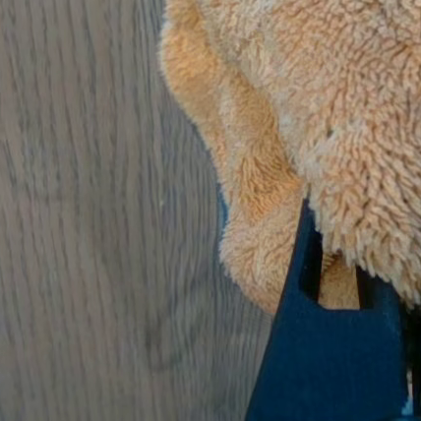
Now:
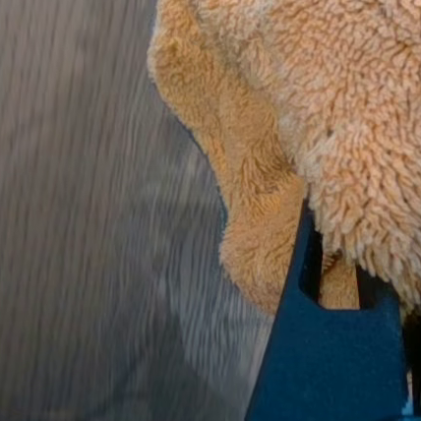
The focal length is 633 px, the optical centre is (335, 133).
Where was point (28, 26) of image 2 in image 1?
[32, 241]
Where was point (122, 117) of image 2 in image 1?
[168, 320]
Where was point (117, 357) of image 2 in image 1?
out of view
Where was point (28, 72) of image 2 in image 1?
[47, 288]
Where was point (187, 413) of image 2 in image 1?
out of view
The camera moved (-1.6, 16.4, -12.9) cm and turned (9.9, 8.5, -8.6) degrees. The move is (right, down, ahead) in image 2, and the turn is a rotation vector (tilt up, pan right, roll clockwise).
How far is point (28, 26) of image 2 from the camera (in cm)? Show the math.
Same point in image 1: (32, 241)
Lens distortion: small
Corrected for the turn = (32, 241) rotated by (-9.9, -8.5, 8.6) degrees = (-133, 312)
Disparity in y = 312 - 26 = 286 px
Pixels from centre = 312 - 133 = 179 px
Depth = (focal length * move down - pixels from centre * move ahead) / disparity = (633 * 16.4 - 179 * (-12.9)) / 286 = (10381.2 - (-2309.1)) / 286 = 12690.3 / 286 = 44.4 cm
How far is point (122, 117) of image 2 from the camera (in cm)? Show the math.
Same point in image 1: (168, 320)
Lens distortion: small
Corrected for the turn = (168, 320) rotated by (-9.9, -8.5, 8.6) degrees = (8, 422)
Disparity in y = 422 - 117 = 305 px
Pixels from centre = 422 - 133 = 289 px
Depth = (focal length * move down - pixels from centre * move ahead) / disparity = (633 * 16.4 - 289 * (-12.9)) / 305 = (10381.2 - (-3728.1)) / 305 = 14109.3 / 305 = 46.3 cm
